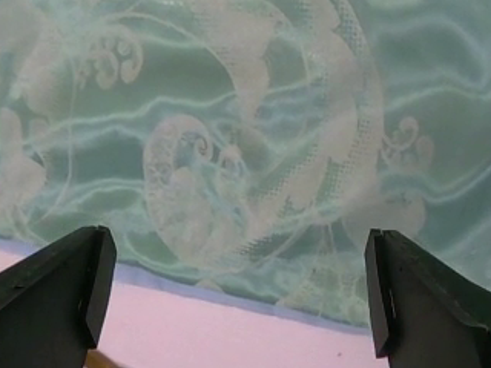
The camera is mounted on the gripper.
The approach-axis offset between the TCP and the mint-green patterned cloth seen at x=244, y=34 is 16.1 cm.
